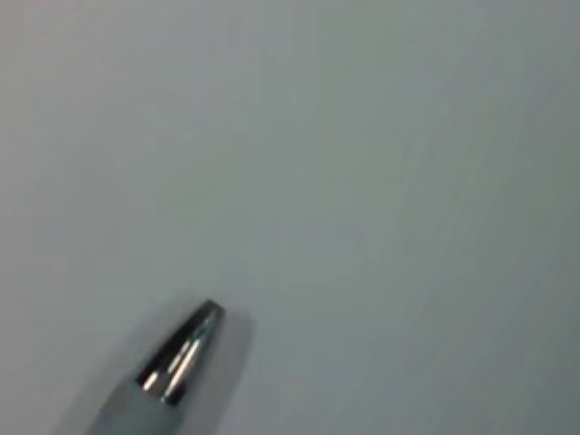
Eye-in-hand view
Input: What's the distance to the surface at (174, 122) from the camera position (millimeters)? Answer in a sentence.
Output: The camera sees the surface at (174, 122) at a depth of 193 mm.
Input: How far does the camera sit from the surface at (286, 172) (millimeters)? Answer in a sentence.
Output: The distance from the camera to the surface at (286, 172) comes out to 191 mm.
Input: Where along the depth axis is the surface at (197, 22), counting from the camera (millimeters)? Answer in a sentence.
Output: In this image, the depth of the surface at (197, 22) is roughly 194 mm.
